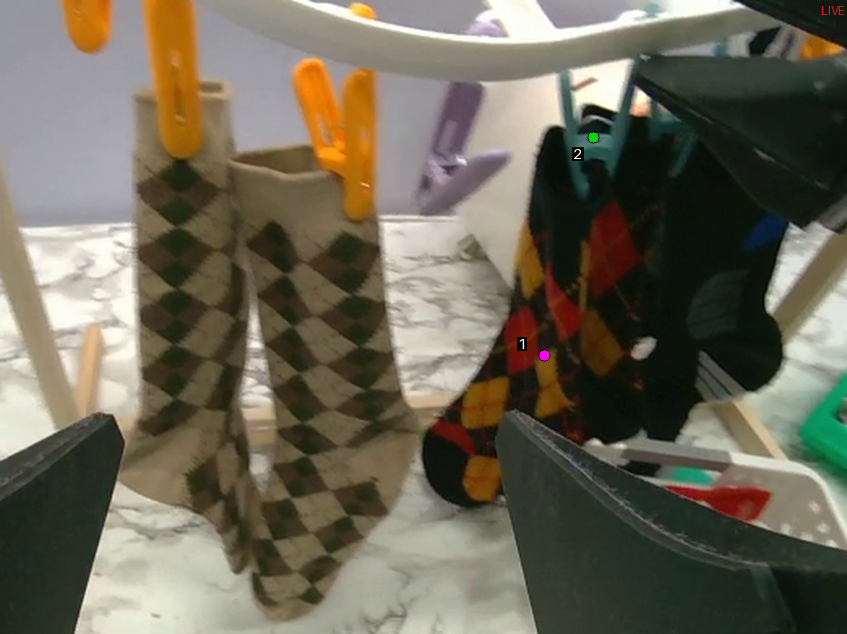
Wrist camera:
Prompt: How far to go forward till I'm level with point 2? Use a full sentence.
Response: Looking down the gripper's axis, the fingertips are behind point 2 by 16.9 centimetres.

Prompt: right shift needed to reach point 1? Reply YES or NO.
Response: YES

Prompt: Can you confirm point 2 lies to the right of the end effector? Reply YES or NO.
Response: YES

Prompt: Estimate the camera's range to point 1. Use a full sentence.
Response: Judging by eye, point 1 is 34.7 centimetres from the camera.

